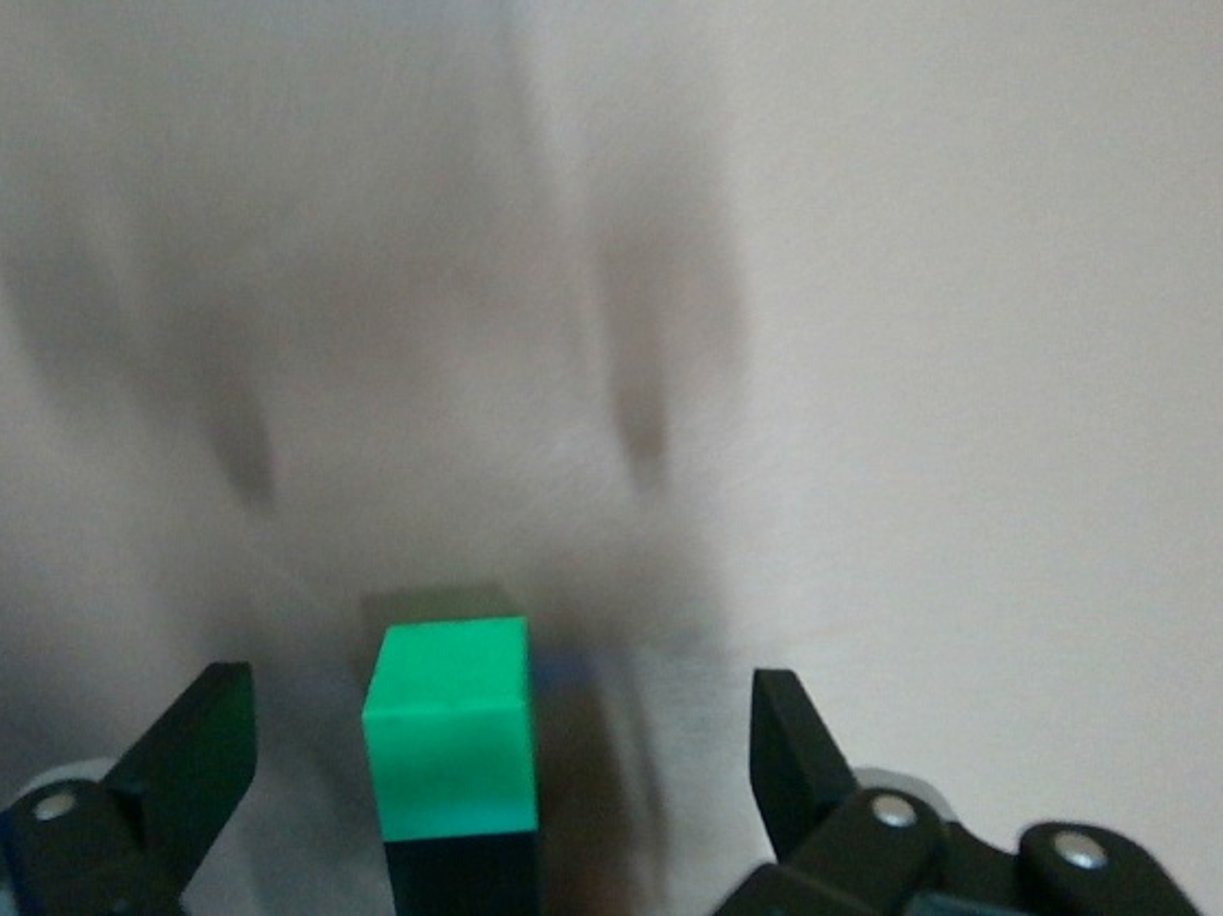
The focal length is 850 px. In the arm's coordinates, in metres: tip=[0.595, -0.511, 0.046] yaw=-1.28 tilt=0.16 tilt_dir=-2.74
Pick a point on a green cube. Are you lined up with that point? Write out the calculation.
Green cube: pixel (447, 714)
Where the gripper would land: (505, 721)
Error right in the picture ~ -0.010 m
Error up in the picture ~ 0.004 m
Picture right, in the arm's axes = (cos(yaw), sin(yaw)) = (cos(-1.28), sin(-1.28)) = (0.287, -0.958)
Picture up, in the arm's axes = (-sin(yaw), cos(yaw)) = (0.958, 0.287)
Move = error right * picture right + error up * picture up = -0.010 * (0.287, -0.958) + 0.004 * (0.958, 0.287) = (0.001, 0.011) m
New position = tip + move = (0.595, -0.511) + (0.001, 0.011) = (0.596, -0.500) m
Length of the move = sqrt(0.001**2 + 0.011**2) = 0.011 m
Lined up (within 0.02 m)? 0.011 < 0.02, so yes
